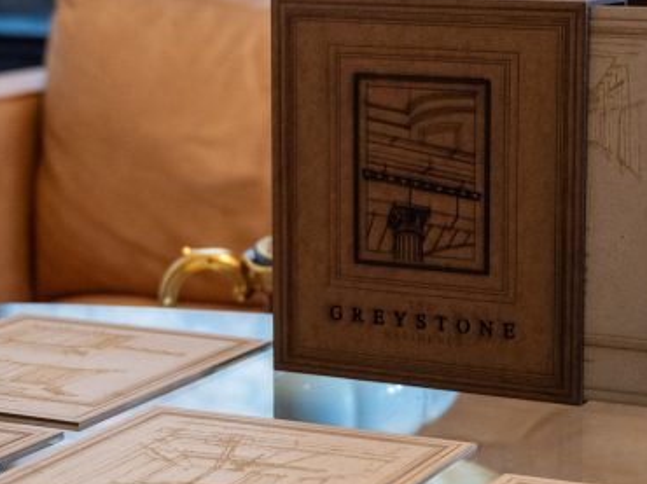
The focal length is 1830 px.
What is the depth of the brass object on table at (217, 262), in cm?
130.6
